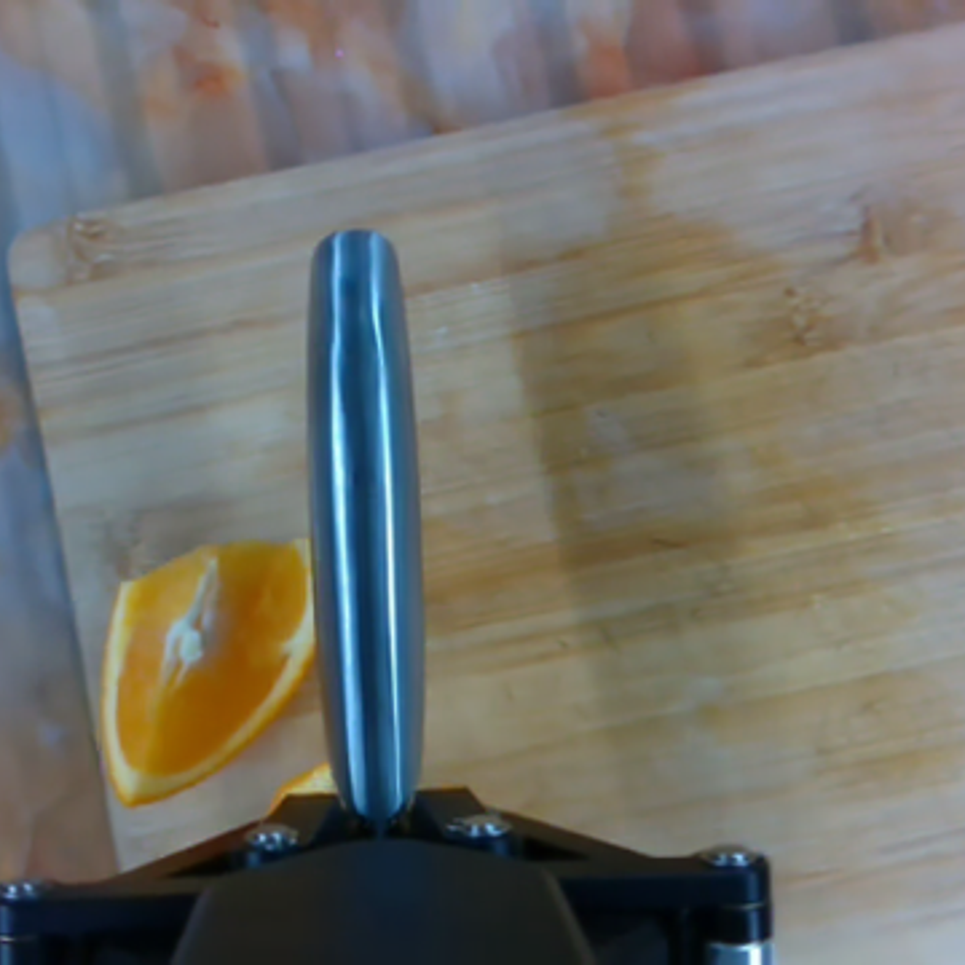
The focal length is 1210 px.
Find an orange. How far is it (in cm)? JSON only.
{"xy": [207, 652], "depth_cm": 27.3}
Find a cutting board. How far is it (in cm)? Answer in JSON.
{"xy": [834, 505], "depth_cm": 30.6}
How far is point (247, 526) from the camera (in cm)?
30.8
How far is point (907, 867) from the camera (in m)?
0.29
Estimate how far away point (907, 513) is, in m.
0.30
